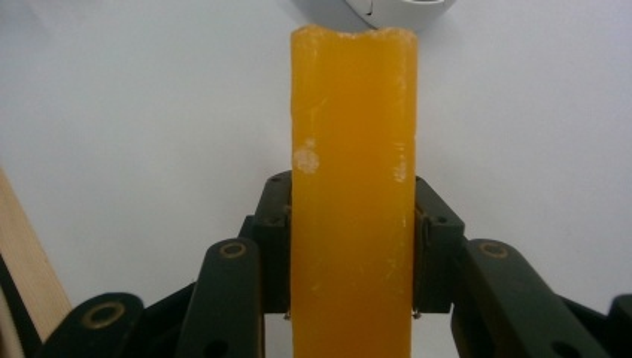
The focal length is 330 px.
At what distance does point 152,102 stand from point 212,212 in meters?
0.092

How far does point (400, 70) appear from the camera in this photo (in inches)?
3.06

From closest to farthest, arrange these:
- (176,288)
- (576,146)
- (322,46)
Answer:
(322,46), (176,288), (576,146)

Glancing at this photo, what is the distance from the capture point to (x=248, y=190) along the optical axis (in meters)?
0.210

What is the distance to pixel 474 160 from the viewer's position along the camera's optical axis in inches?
8.62

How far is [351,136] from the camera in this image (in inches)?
3.13

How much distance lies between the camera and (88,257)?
0.195 meters

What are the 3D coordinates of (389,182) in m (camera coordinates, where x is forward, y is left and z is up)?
(0.080, -0.018, -0.001)

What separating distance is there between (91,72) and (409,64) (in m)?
0.246

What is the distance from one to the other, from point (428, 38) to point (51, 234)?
0.957ft

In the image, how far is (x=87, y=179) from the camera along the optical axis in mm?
209

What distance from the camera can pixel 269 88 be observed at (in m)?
0.231

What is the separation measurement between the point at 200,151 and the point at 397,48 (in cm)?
17.0

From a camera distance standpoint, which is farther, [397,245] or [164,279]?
[164,279]

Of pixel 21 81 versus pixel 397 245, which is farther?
pixel 21 81

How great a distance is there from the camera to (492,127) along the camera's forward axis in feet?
0.744

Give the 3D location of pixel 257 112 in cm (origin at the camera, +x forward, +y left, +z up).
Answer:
(22.6, 4.1, 4.6)

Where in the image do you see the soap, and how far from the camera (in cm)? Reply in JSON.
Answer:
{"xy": [354, 185], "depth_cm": 8.0}
